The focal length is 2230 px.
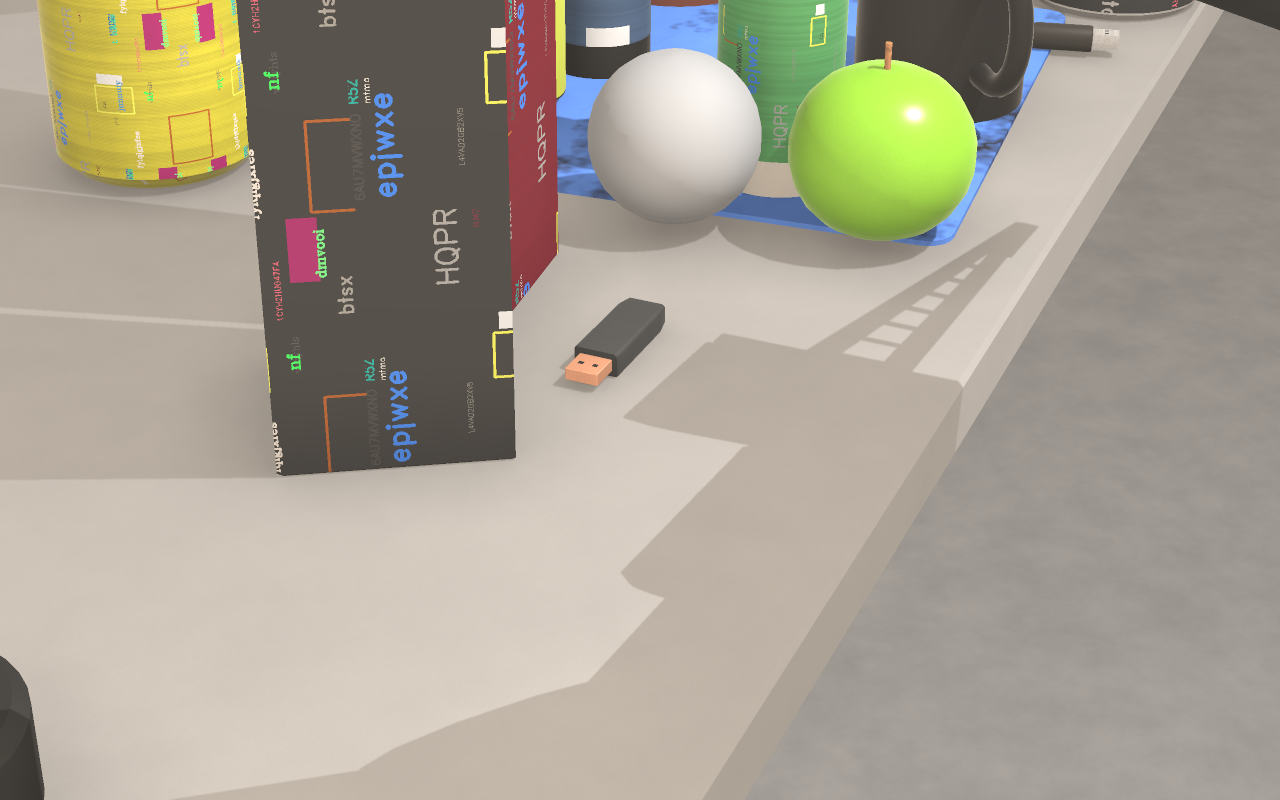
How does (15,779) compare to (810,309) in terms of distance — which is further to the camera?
(810,309)

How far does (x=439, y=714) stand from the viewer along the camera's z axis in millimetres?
595

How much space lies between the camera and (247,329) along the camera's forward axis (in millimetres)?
789

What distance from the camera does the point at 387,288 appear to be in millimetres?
675

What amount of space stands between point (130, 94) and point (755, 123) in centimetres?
24.3

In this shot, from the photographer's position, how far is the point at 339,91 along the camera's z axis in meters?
0.642

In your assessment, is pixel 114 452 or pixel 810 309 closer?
pixel 114 452

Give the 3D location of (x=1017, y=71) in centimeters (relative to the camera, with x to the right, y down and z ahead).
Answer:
(15.4, -13.4, 90.9)

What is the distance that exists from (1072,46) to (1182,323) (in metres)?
1.443

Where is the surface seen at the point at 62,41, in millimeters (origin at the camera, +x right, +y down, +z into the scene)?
(-224, -139, 864)

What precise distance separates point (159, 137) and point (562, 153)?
16.4 cm

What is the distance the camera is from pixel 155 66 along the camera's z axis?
0.860 m

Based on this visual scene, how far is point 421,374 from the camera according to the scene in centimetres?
69.1

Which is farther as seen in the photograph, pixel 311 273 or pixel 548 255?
pixel 548 255

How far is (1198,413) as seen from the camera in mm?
2242

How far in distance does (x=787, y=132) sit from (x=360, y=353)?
25.3cm

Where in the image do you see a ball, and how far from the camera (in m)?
[674,136], 0.820 m

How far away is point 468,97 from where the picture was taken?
0.649 metres
